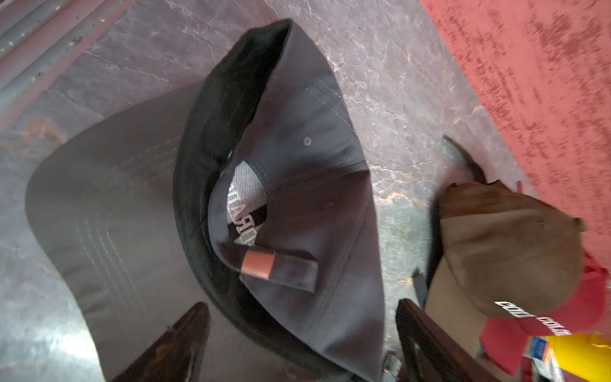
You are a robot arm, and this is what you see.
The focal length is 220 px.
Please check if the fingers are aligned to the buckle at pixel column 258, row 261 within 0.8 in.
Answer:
no
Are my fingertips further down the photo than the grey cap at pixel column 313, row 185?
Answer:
yes
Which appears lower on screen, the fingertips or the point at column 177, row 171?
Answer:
the fingertips
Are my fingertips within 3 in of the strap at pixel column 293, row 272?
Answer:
yes
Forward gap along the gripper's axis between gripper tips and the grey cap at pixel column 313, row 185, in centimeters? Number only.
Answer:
10.4
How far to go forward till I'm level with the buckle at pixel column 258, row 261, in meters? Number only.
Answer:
0.045
